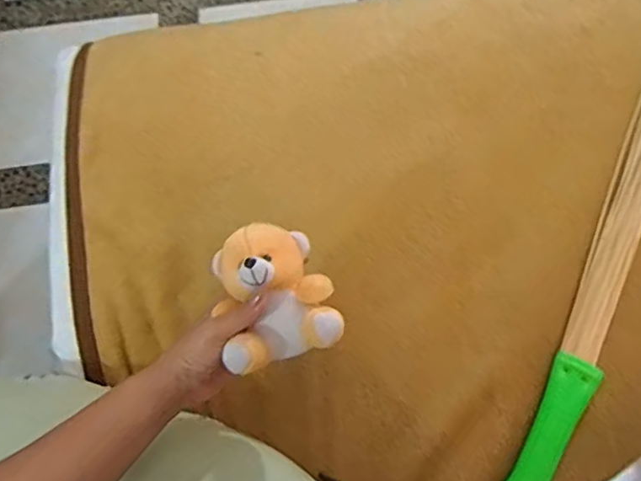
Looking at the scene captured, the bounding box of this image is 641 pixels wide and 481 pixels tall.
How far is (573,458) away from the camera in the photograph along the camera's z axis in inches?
22.27

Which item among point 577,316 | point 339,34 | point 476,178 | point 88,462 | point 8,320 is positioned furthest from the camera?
point 8,320

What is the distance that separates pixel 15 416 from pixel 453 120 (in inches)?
22.77

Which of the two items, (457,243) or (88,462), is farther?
(457,243)

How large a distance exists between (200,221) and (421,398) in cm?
32.0

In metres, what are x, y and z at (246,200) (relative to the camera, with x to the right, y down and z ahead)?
(-0.084, -0.047, 0.713)

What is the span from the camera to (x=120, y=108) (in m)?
0.798

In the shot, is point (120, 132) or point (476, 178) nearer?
point (476, 178)

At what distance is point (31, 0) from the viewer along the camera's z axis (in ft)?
5.658

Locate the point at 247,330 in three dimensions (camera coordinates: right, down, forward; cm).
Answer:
(-6.1, 7.7, 52.8)

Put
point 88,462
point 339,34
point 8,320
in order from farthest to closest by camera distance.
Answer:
point 8,320, point 339,34, point 88,462

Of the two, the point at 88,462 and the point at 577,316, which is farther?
the point at 577,316

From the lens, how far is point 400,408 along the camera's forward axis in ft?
2.010

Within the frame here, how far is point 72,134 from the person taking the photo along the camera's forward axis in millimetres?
791

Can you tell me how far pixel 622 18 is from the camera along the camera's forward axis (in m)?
0.719

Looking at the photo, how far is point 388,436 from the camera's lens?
0.609 m

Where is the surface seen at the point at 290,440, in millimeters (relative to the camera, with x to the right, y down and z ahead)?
(-29, 208, 639)

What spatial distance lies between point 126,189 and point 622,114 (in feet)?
1.997

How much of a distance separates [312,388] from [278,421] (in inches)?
1.95

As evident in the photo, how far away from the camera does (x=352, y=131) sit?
0.726m

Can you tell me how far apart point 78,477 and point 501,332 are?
39.8 centimetres

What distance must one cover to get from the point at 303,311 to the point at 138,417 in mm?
155

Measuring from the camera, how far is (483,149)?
2.288ft
